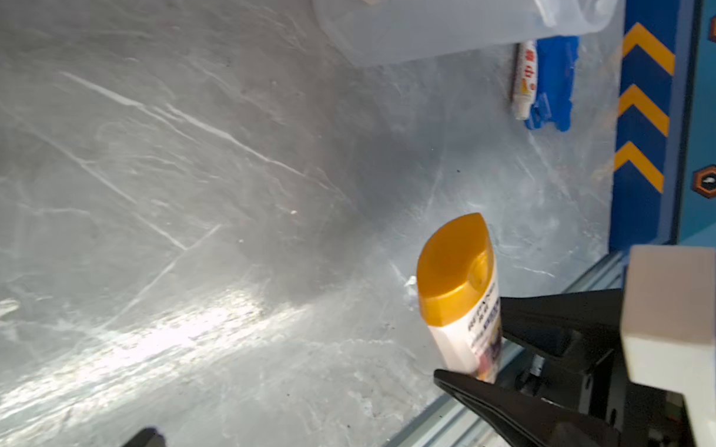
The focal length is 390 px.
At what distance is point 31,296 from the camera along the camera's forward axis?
0.162 metres

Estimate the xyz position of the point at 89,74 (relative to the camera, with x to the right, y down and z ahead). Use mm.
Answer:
(-112, -58, 166)

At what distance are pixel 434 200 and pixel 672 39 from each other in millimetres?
511

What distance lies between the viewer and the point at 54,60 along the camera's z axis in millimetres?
158

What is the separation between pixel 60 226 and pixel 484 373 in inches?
7.76

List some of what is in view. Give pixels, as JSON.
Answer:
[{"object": "open clear cup", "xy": [468, 1]}]

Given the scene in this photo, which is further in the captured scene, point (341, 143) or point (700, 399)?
point (341, 143)

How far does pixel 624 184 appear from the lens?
2.135 ft

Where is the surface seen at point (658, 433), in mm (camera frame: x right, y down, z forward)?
(117, 76, 152)

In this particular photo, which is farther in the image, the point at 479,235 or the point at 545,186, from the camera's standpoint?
the point at 545,186

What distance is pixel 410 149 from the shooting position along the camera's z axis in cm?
29.7

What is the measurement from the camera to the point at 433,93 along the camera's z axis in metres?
0.307

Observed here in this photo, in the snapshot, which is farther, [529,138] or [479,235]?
[529,138]

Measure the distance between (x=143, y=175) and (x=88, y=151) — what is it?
0.023m

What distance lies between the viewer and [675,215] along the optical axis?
0.613 m

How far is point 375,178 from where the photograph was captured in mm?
278

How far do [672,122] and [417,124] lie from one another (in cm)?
51.8

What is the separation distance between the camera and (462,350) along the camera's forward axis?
168mm
